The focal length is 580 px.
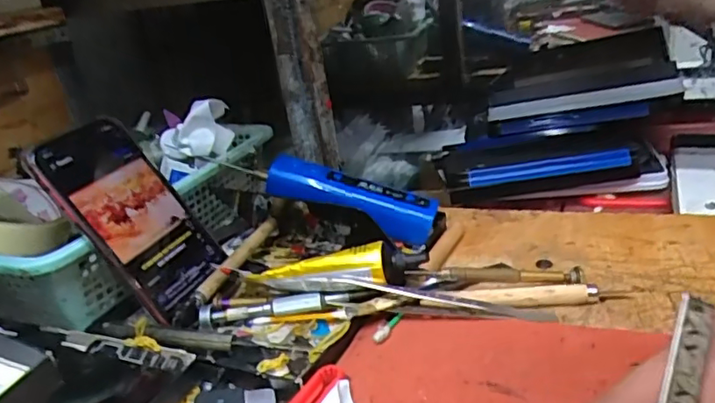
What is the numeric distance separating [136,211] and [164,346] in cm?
9.2

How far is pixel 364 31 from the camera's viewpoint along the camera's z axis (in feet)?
2.902

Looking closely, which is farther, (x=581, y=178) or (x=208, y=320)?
(x=581, y=178)

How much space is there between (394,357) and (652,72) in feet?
1.213

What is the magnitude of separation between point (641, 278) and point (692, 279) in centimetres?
2.7

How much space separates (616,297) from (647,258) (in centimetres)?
5.0

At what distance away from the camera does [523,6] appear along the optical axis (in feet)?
3.761

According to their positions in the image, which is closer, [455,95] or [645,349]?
[645,349]

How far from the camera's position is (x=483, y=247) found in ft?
1.401

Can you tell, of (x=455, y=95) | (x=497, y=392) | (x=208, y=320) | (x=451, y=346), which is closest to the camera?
(x=497, y=392)

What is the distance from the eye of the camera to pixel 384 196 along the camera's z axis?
0.425 m

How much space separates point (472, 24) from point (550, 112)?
0.402m

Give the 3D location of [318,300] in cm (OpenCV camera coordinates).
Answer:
(-2.4, 6.2, 36.2)

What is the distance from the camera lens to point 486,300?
0.352 m

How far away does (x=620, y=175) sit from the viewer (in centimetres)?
49.9

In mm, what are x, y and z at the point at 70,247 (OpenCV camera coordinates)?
(-171, 27, 348)

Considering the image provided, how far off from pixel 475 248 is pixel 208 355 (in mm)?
202

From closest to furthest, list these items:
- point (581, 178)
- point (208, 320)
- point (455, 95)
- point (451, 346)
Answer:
point (451, 346) < point (208, 320) < point (581, 178) < point (455, 95)

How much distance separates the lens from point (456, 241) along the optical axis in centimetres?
42.8

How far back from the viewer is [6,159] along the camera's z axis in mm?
465

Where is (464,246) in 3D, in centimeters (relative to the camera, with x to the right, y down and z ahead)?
(8.0, 3.4, 43.3)

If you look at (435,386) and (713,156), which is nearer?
(435,386)

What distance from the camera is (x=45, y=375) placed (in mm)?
222
